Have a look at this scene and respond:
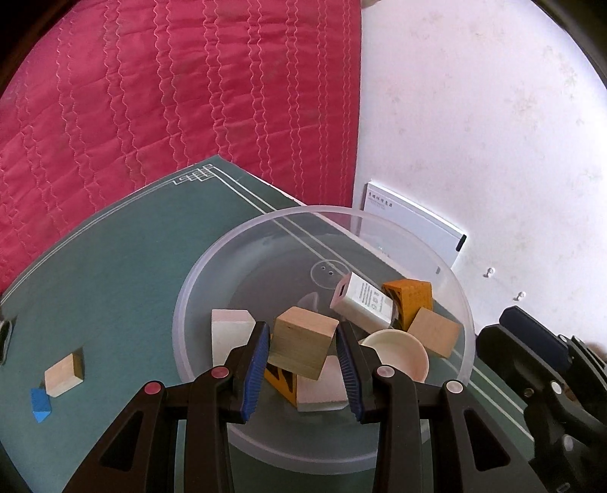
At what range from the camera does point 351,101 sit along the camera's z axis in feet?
1.942

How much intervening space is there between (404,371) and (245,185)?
32.5 cm

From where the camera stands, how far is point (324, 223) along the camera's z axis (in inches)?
9.63

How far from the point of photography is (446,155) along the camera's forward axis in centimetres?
53.6

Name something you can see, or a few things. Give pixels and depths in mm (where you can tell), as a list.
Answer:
- yellow-and-black block [281,381]: 123 mm
- small wooden block [65,374]
- cream round lid [398,351]: 143 mm
- clear plastic bowl [228,265]
- green mat [133,246]: 247 mm
- light wooden cube [304,347]: 116 mm

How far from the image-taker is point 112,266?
0.731ft

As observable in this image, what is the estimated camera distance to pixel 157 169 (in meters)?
0.377

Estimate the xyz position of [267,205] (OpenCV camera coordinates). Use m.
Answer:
(-0.050, -0.080, 0.300)

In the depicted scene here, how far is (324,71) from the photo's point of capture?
1.539 feet

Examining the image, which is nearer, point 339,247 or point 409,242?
point 409,242

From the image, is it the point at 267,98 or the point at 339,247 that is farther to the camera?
the point at 267,98

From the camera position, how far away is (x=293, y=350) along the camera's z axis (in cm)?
11.8

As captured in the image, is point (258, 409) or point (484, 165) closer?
point (258, 409)

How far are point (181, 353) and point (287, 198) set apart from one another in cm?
24.3

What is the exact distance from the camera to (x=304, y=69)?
436mm

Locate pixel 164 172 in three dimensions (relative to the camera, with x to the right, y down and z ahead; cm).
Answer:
(-29.1, -19.4, 39.3)

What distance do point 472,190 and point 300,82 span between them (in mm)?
559

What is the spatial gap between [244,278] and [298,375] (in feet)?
0.364
